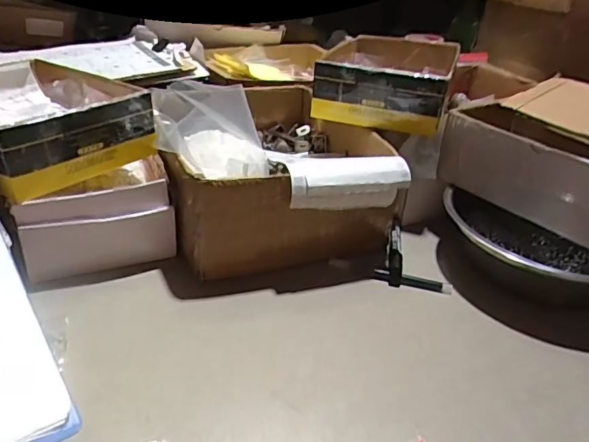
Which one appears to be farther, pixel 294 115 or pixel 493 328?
pixel 294 115

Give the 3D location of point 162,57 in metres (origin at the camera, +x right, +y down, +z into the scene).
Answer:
(-0.243, -0.302, 0.892)

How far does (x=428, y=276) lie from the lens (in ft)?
1.945

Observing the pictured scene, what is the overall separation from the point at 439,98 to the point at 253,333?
391 millimetres

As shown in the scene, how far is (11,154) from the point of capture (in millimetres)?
453

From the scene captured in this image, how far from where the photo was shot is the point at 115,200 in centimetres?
51.4

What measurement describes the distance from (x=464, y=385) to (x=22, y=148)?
0.465m

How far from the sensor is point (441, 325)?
50.9cm

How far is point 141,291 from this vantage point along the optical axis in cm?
50.8

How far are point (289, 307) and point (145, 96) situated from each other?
287mm

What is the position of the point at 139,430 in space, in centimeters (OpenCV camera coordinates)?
(-11.6, 15.8, 36.3)

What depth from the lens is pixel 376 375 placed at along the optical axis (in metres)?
0.436

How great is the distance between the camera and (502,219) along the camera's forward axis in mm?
626

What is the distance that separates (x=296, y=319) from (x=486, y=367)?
0.187 metres

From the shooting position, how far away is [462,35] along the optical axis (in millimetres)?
1787

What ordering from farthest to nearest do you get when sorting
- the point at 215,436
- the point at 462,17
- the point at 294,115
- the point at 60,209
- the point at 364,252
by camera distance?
the point at 462,17 > the point at 294,115 > the point at 364,252 > the point at 60,209 > the point at 215,436

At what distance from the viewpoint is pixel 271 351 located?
1.481 feet

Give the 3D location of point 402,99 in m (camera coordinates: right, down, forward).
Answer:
(0.144, -0.162, 0.646)

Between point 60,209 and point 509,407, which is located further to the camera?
point 60,209

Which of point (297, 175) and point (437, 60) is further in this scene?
point (437, 60)

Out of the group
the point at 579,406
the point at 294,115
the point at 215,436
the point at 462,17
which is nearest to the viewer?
the point at 215,436

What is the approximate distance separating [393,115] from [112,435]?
504mm

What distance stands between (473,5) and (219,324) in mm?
1653
